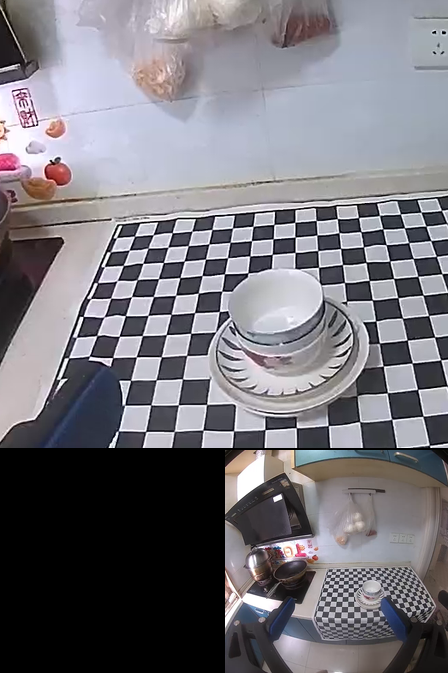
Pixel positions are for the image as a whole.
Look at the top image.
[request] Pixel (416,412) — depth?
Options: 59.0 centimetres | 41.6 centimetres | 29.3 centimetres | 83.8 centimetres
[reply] 59.0 centimetres
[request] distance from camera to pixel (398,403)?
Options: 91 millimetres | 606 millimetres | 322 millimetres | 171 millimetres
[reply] 606 millimetres
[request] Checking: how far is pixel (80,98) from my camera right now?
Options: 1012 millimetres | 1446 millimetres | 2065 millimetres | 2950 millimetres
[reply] 1012 millimetres
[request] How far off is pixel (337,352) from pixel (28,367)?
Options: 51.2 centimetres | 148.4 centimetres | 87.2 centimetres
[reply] 51.2 centimetres
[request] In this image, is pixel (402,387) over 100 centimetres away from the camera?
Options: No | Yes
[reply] No
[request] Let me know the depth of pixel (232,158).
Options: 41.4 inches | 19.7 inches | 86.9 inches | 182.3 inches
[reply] 41.4 inches
